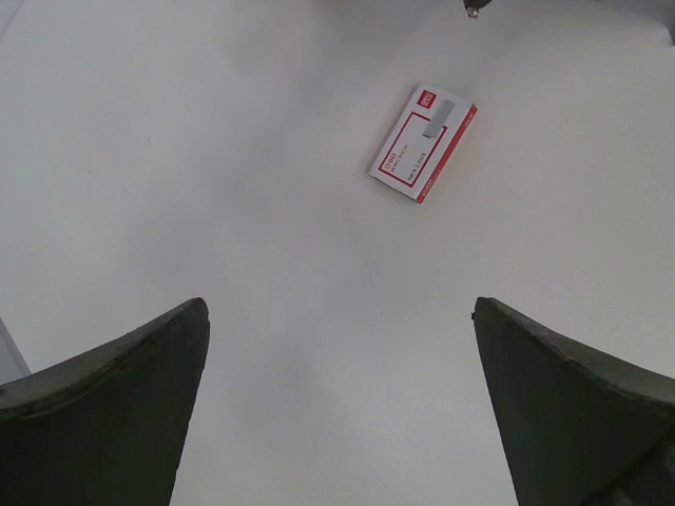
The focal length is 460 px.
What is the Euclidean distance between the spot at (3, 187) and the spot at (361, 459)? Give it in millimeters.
441 mm
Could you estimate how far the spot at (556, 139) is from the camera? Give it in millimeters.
262 mm
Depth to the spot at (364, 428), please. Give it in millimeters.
292 mm
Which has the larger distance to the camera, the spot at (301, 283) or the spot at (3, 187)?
the spot at (3, 187)
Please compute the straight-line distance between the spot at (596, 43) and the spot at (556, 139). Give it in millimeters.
59 mm
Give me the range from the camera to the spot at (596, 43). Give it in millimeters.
258 mm
